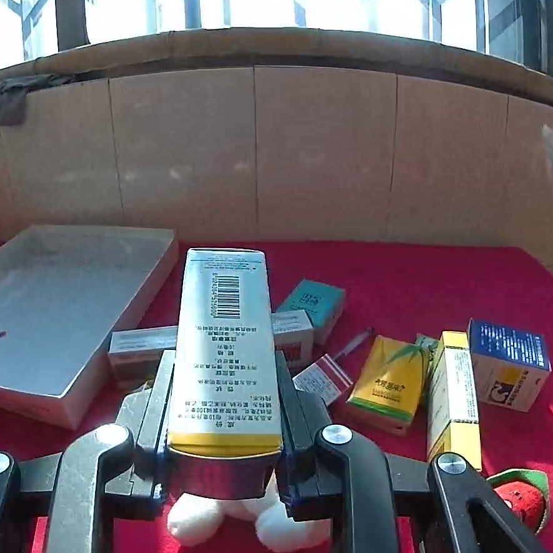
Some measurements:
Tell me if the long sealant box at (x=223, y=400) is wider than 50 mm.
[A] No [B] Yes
A
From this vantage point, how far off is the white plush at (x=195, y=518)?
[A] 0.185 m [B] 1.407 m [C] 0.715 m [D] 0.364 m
A
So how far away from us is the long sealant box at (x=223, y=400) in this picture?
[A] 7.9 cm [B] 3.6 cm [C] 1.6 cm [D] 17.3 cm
A
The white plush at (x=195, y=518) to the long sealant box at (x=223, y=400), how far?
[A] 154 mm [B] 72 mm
A
